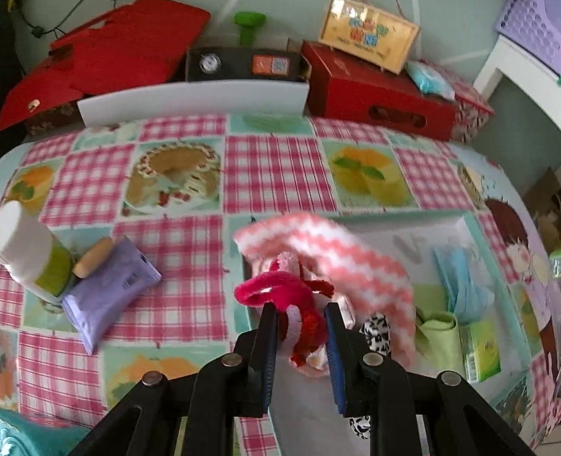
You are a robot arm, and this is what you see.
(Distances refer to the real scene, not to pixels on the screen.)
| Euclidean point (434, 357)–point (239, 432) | 19 cm. |
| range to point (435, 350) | 19 cm. |
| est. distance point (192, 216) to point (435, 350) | 27 cm. |
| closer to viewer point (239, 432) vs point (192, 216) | Point (239, 432). |
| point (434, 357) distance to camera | 19 cm. |
